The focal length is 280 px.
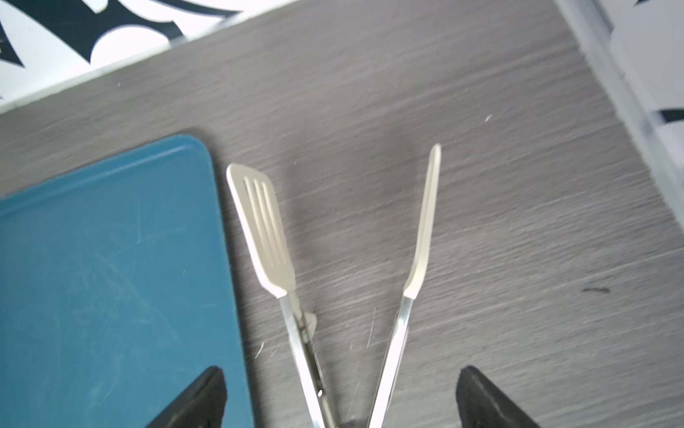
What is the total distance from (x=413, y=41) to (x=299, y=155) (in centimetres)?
15.4

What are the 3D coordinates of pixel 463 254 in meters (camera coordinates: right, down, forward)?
(0.097, 0.031, 0.220)

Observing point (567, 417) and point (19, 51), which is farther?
point (19, 51)

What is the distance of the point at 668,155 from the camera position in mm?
242

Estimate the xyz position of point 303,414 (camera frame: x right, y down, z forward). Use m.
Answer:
(-0.029, 0.143, 0.205)

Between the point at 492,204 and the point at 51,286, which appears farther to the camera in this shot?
the point at 51,286

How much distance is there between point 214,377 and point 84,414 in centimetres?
24.4

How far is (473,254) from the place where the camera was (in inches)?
8.61

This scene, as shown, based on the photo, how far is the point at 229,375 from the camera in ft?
0.70

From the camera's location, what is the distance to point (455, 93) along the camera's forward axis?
10.07 inches

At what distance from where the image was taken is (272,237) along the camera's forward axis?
0.20 m

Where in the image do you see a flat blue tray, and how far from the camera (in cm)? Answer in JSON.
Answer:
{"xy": [94, 292], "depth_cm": 24.5}

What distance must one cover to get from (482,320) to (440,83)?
19.7 centimetres

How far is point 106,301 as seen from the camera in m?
0.24

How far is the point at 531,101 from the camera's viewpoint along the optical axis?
24.4cm

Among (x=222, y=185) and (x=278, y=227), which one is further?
(x=222, y=185)

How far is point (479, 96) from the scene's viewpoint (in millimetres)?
252

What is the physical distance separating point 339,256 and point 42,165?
333 millimetres
